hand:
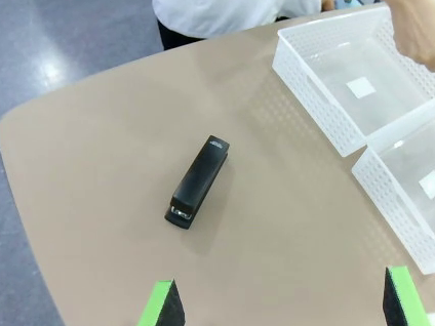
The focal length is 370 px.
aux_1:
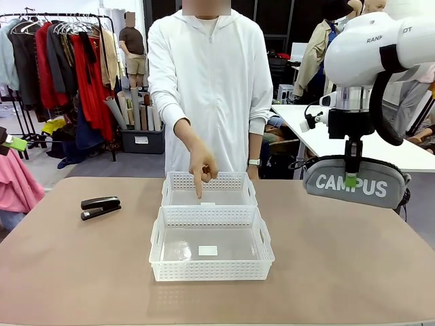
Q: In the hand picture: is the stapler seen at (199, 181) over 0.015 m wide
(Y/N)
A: Y.
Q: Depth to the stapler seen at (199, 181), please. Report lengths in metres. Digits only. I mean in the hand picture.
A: 0.421
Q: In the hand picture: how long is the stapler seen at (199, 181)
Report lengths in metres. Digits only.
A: 0.120
